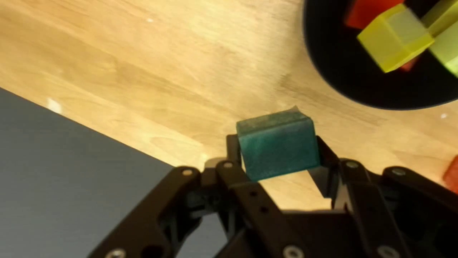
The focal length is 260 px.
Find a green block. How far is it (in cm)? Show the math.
Pixel: (281, 148)
Opposite edges: (240, 152), (315, 135)
Size in the image = sqrt((315 - 240)^2 + (152 - 135)^2) = 77 px
True size: about 4.2 cm
Distance from the camera = focal length * true size / size in the image = 260 * 4.2 / 77 = 14.2 cm
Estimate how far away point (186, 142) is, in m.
0.41
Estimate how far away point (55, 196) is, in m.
0.53
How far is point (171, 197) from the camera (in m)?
0.10
